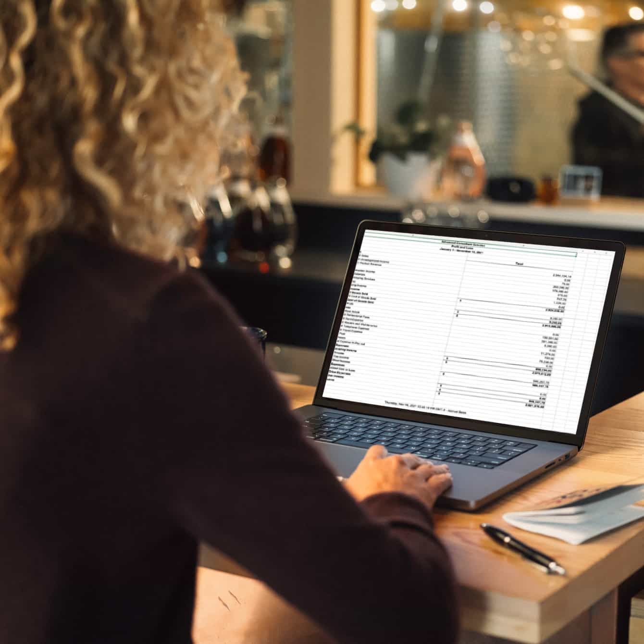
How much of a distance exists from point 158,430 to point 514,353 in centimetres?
62

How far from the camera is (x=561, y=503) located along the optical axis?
0.91m

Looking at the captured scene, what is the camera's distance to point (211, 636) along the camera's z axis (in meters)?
1.10

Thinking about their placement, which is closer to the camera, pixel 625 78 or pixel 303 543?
pixel 303 543

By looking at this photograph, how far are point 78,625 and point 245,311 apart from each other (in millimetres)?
2103

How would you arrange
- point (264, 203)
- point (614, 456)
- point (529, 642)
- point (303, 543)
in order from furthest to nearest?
1. point (264, 203)
2. point (614, 456)
3. point (529, 642)
4. point (303, 543)

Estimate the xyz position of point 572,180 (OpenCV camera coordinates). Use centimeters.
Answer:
(72, -40, 284)

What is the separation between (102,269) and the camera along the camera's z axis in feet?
2.12

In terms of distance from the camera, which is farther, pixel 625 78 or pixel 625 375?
pixel 625 78

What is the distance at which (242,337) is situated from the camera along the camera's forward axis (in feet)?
2.12

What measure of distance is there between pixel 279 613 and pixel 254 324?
169cm

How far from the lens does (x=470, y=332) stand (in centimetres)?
117

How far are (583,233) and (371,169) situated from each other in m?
0.84

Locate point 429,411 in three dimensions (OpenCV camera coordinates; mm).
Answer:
(127, 106, 1171)

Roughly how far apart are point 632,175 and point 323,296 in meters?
1.02

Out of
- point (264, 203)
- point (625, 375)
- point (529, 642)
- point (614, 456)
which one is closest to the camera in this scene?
point (529, 642)

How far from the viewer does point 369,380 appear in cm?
121

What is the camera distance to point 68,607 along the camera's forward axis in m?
0.66

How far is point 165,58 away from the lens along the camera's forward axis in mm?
667

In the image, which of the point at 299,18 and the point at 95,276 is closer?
the point at 95,276

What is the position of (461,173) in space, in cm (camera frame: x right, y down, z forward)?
(41, -44, 293)

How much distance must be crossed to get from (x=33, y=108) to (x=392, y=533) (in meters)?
0.38

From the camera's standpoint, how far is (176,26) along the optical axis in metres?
0.68
